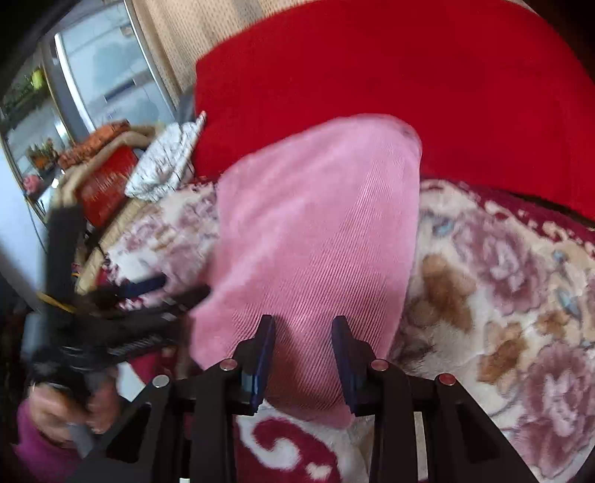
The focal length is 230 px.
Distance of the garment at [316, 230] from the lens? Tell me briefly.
15.5 centimeters or so.
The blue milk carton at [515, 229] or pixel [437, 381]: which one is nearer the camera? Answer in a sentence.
This photo doesn't show any blue milk carton.
